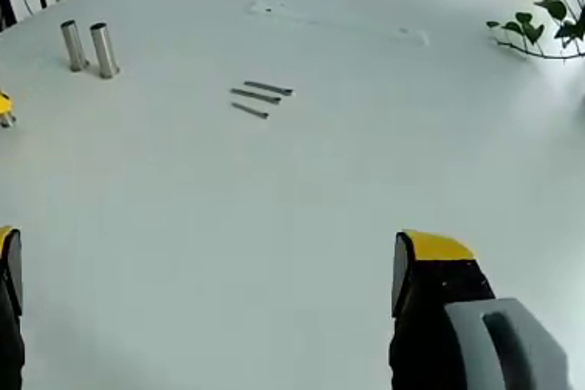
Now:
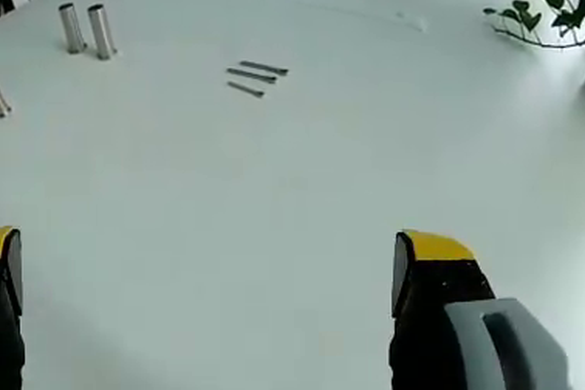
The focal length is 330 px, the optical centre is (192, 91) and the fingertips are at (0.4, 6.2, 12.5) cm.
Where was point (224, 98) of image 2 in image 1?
[227, 117]
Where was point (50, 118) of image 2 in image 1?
[53, 135]
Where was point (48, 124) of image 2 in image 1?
[52, 141]
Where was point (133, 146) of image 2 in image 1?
[137, 166]
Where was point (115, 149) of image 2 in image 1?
[119, 168]
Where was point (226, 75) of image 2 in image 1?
[230, 95]
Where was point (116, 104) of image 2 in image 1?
[120, 123]
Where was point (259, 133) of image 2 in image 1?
[263, 154]
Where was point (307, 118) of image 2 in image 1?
[311, 138]
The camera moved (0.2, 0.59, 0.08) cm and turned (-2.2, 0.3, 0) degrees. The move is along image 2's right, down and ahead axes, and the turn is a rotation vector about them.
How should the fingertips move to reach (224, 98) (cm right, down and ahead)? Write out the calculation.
In image 1: (227, 117)
Lens distortion: small
With the camera's turn undone = (227, 117) rotated by (2.2, -0.3, 0) degrees = (225, 104)
Parallax in y = 104 - 98 = 6 px, too small to triangulate
Depth by eye ≈ 30.3 cm
Right of the camera = (x - centre x) × depth / focal length = (224 - 192) × 30.3 / 330 = 2.9 cm
Down from the camera = (y - centre y) × depth / focal length = (98 - 91) × 30.3 / 330 = 0.6 cm
Offset = (right, down, depth) - fingertips = (2.9, 0.6, 30.3) - (0.4, 6.2, 12.5) = (2.5, -5.6, 17.8) cm
Would closing now pinch that exact spot? no
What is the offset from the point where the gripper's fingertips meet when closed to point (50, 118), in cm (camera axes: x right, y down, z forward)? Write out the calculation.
In image 1: (53, 135)
Lens distortion: small
With the camera's turn undone = (53, 135) rotated by (2.2, -0.3, 0) degrees = (52, 122)
Parallax in y = 122 - 118 = 4 px, too small to triangulate
Depth by eye ≈ 30.4 cm
Right of the camera ≈ -14.0 cm
Down from the camera ≈ 2.7 cm
Offset = (right, down, depth) - fingertips = (-14.0, 2.7, 30.4) - (0.4, 6.2, 12.5) = (-14.4, -3.5, 17.9) cm
Would closing now pinch that exact spot? no
